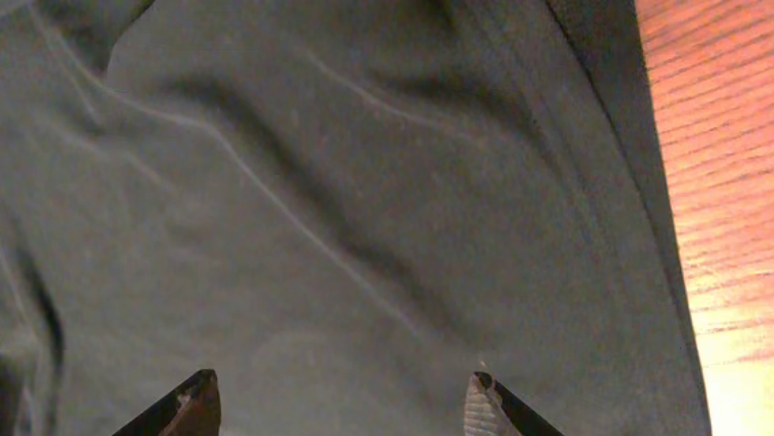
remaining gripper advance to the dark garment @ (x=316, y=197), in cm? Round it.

Roughly 12 cm ahead of the tips.

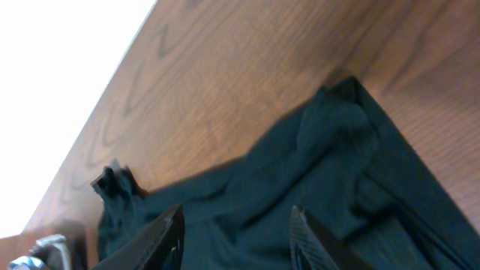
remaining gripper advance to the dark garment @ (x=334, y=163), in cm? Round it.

Roughly 11 cm ahead of the tips.

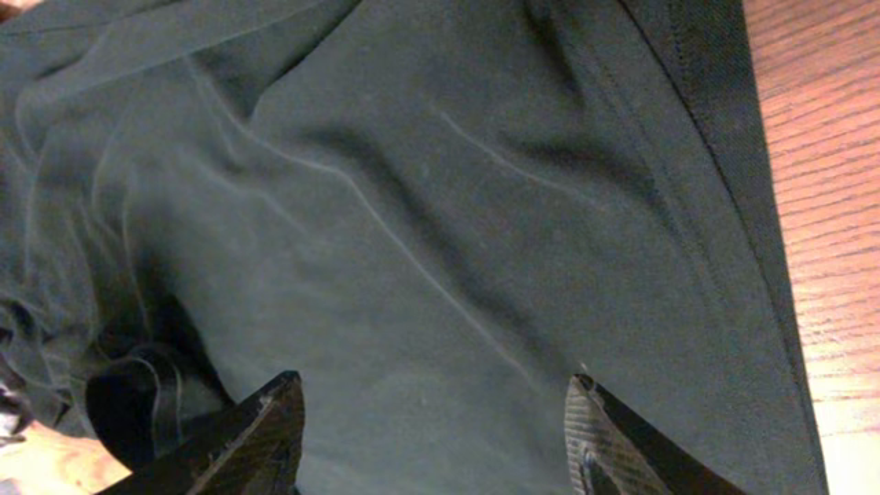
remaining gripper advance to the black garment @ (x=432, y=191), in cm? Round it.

Roughly 12 cm ahead of the tips.

